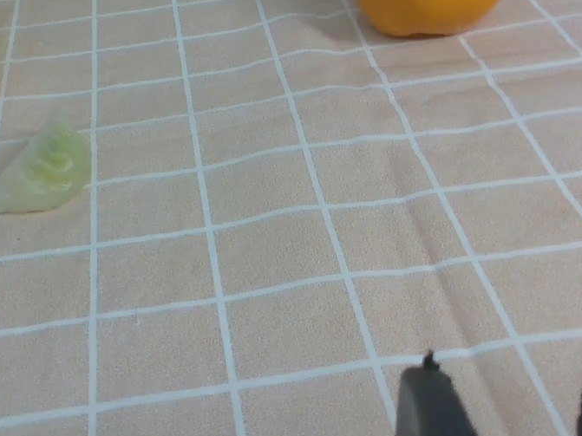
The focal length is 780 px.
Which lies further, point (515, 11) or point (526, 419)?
point (515, 11)

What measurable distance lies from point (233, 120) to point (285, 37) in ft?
0.256

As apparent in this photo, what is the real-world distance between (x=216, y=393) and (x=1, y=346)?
8.5 cm

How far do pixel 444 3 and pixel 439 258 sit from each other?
15.1cm

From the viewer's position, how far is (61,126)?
34.4 cm

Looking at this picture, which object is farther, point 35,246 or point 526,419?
point 35,246

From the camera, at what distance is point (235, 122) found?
380 mm

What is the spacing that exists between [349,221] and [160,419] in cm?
11.5

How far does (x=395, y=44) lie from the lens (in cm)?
42.5

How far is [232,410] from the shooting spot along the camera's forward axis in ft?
0.852

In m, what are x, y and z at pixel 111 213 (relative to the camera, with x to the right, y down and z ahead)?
(-0.078, -0.002, 0.335)

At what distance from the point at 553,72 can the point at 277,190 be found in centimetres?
15.5

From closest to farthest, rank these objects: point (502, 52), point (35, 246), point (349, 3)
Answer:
point (35, 246) < point (502, 52) < point (349, 3)

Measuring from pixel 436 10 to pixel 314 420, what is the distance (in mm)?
231

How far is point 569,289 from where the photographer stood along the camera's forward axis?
295 mm

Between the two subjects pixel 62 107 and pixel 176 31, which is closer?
pixel 62 107

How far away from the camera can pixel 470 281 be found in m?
0.300

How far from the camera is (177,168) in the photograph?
356 mm

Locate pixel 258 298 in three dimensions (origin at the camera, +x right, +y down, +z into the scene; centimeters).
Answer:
(-1.2, 3.0, 29.6)

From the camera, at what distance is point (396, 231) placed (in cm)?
32.0

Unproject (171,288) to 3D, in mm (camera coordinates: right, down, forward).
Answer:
(-46, 27, 301)

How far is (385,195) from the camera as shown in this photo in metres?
0.337

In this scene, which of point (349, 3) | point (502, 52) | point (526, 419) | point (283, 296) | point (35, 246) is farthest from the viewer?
point (349, 3)
